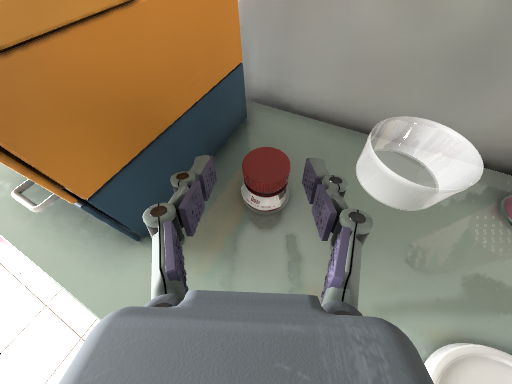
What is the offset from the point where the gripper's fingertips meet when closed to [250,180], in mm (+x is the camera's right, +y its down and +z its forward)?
(-7, -1, 29)

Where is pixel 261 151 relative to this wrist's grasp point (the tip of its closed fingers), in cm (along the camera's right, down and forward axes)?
(0.3, -2.9, 4.3)

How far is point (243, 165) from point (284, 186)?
0.045 meters

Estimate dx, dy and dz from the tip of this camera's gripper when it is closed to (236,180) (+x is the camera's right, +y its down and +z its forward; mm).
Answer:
(-26, -5, 93)

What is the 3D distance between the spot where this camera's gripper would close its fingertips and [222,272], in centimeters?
9.7

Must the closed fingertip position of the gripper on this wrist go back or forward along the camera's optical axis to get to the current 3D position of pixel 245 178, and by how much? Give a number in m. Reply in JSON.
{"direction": "forward", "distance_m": 0.037}

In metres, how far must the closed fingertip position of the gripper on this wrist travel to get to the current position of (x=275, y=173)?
0.033

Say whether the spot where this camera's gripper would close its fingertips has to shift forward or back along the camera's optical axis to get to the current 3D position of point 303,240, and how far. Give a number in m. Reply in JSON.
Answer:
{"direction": "forward", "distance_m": 0.051}

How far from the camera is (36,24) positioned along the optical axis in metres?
0.084

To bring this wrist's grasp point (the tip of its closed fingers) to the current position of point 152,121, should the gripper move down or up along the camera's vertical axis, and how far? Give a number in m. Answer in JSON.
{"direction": "up", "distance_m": 0.047}

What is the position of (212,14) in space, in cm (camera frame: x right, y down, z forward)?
(-3.7, -15.2, 16.5)

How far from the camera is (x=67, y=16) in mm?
92

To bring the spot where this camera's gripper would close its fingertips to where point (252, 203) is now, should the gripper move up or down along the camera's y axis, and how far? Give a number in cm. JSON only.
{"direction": "down", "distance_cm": 2.1}

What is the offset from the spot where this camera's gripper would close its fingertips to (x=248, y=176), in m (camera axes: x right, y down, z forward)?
(-0.009, -0.004, 0.028)

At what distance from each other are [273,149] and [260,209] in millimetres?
60

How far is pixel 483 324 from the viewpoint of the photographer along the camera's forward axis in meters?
0.151

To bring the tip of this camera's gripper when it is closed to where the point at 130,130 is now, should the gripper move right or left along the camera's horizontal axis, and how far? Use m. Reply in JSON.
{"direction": "left", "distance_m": 0.093}

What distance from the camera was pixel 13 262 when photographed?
117.4 cm

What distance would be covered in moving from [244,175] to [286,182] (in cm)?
4.0

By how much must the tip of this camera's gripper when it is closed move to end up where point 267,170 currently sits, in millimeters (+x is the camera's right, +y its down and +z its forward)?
(8, -10, 31)
